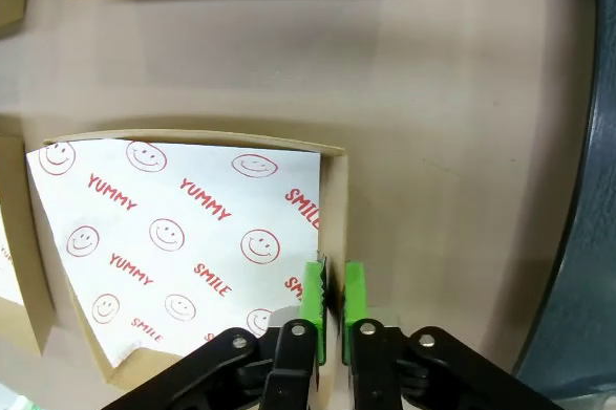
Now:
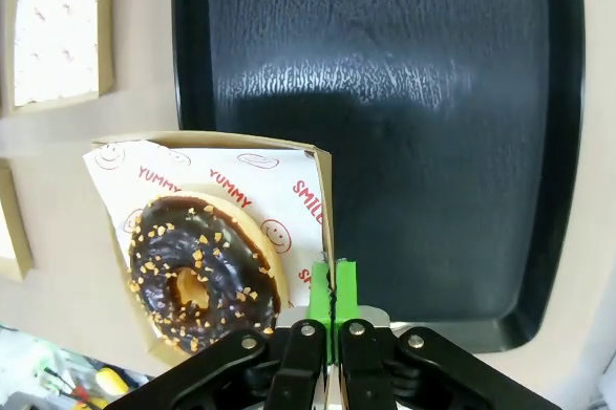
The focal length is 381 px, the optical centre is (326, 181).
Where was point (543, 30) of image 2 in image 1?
out of view
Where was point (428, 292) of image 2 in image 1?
out of view
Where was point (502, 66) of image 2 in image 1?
out of view
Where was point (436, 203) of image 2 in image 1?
out of view
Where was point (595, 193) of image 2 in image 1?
out of view
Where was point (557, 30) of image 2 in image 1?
out of view
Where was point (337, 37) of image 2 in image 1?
out of view
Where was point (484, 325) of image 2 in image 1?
out of view
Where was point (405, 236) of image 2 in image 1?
out of view
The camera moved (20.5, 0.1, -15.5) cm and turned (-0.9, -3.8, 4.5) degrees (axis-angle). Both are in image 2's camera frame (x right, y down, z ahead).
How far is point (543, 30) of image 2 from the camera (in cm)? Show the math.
In image 1: out of view, so can't triangulate
Estimated depth ≈ 22.9 cm
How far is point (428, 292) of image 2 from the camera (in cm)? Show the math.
In image 1: out of view, so can't triangulate
Estimated depth ≈ 30.0 cm
